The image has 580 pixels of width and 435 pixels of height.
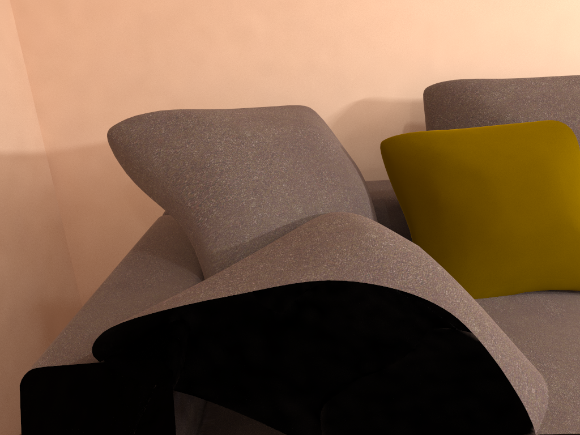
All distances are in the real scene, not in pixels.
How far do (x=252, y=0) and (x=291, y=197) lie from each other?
98 cm

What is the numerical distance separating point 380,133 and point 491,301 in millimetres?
880

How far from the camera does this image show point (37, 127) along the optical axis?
79.0 inches

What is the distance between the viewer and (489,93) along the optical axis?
1591 millimetres

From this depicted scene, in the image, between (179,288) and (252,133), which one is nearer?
(179,288)

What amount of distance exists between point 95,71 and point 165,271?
3.66 feet

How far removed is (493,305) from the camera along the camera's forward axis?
1291 millimetres

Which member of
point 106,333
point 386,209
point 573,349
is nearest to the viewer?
point 106,333

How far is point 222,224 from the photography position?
1.13 meters

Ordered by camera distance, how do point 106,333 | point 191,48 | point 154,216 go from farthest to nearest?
point 154,216
point 191,48
point 106,333

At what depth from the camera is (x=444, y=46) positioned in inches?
73.2

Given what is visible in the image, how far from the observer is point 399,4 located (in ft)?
5.96

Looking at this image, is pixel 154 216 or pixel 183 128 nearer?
pixel 183 128

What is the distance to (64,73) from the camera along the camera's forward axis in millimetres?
1950

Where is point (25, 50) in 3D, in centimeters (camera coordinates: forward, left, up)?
(193, 102, 64)

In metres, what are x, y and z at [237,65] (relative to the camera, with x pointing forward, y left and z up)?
(1.91, 0.20, 0.58)

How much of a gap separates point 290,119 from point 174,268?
55 centimetres

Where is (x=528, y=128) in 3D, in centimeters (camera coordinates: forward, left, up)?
(144, -68, 26)

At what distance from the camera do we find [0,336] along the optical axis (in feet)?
5.64

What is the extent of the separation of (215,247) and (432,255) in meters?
0.61

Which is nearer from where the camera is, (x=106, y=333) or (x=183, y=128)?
(x=106, y=333)

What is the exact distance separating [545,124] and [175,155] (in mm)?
1060

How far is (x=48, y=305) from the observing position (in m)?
2.03
